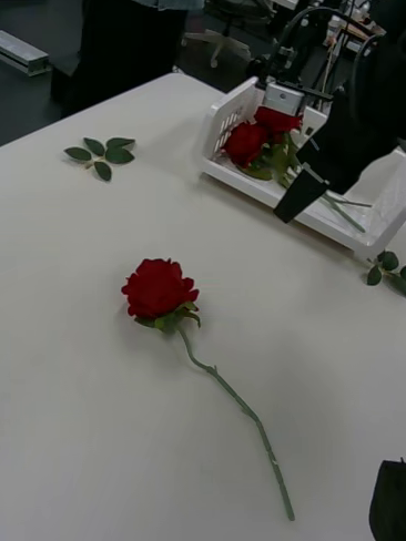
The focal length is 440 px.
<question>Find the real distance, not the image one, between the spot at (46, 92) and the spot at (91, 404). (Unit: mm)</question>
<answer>Just about 2344 mm.</answer>
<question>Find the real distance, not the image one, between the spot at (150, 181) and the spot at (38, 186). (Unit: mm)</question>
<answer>Just about 186 mm.</answer>
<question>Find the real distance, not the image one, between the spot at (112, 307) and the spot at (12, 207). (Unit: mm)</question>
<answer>Just about 209 mm.</answer>
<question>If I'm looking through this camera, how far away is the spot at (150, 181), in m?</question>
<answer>About 0.727 m from the camera.</answer>
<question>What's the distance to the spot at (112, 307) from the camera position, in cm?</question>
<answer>That's 51.5 cm.</answer>
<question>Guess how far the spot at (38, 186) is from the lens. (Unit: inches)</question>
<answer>24.7 in.</answer>
